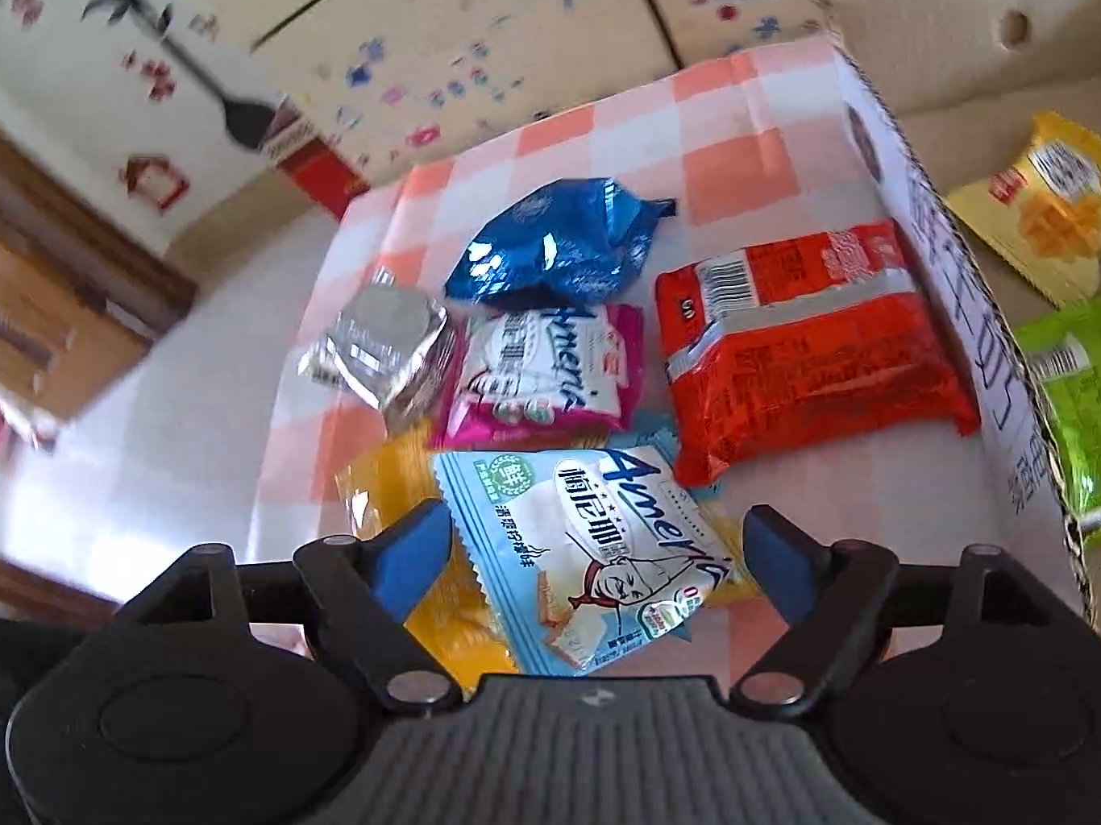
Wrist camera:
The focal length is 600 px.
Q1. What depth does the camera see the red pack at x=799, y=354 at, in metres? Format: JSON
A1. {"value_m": 0.186}

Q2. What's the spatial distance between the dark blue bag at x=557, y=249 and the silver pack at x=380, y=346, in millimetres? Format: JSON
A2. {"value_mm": 112}

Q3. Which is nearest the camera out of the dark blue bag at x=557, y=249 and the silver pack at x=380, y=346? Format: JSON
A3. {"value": "dark blue bag"}

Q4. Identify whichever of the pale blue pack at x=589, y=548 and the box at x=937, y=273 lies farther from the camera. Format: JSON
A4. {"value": "box"}

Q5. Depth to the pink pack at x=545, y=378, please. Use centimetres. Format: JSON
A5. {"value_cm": 22.3}

